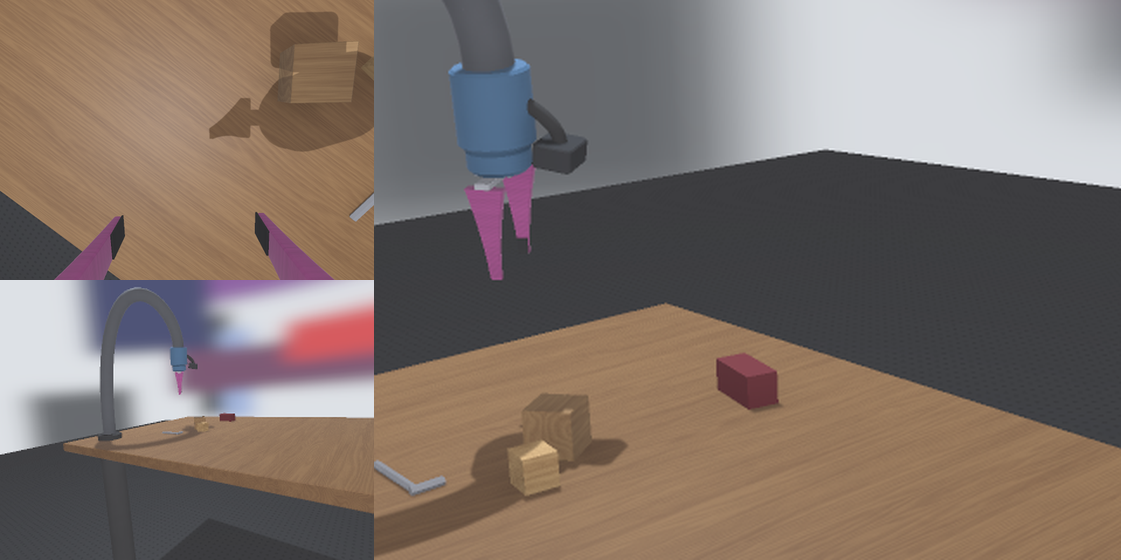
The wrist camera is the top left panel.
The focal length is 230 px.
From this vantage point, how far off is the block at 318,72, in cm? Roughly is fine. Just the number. 19
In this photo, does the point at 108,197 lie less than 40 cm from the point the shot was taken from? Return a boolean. true
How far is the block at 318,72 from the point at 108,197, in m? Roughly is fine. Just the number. 0.27
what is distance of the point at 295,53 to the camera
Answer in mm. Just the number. 186
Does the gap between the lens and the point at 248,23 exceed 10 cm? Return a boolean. true
